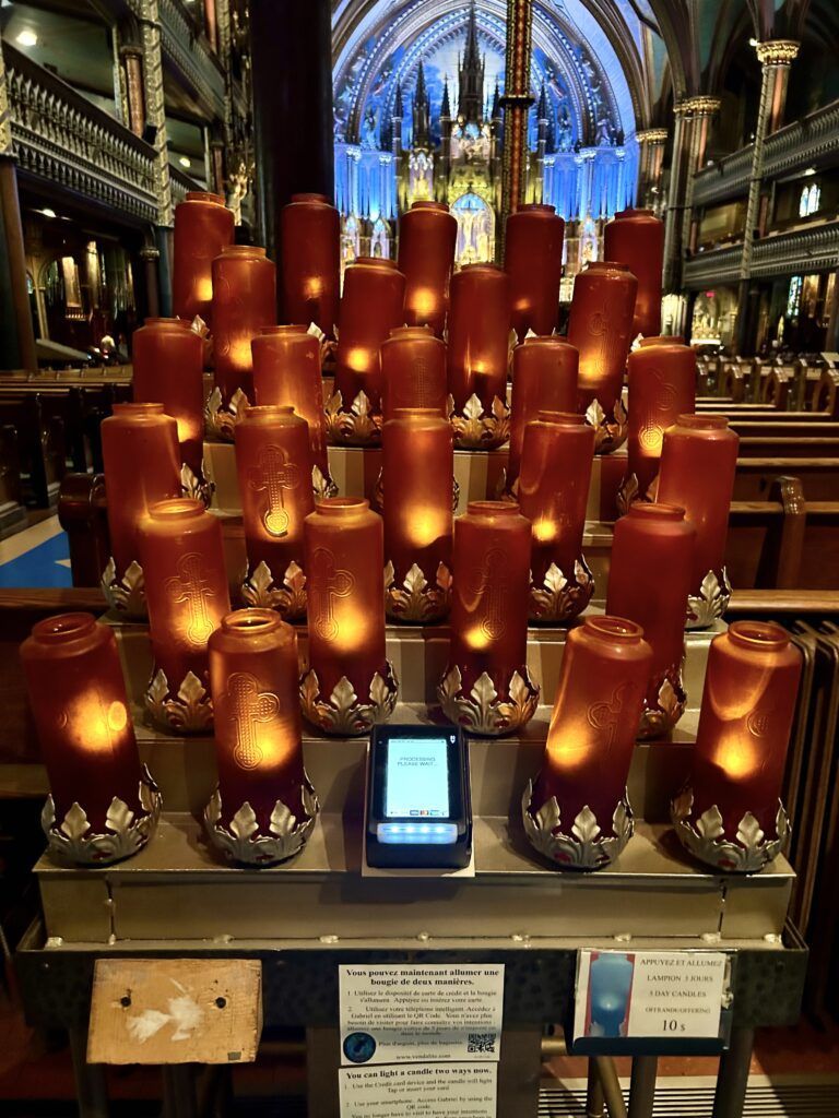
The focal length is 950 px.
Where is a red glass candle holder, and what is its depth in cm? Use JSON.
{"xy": [87, 741], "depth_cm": 79.8}
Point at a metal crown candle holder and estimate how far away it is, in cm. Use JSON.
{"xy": [725, 844], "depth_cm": 82.6}
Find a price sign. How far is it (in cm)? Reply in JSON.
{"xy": [649, 997], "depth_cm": 82.5}
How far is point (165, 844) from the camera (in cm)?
87.6
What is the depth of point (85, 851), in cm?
81.8
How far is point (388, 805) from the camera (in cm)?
81.1
